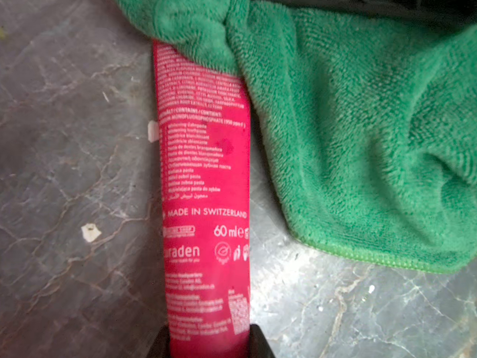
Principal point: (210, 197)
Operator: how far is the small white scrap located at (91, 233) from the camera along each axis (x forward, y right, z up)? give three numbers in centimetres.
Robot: (10.2, -4.9, -1.3)
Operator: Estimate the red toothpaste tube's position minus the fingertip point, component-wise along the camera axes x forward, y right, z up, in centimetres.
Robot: (-0.2, -0.3, 8.6)
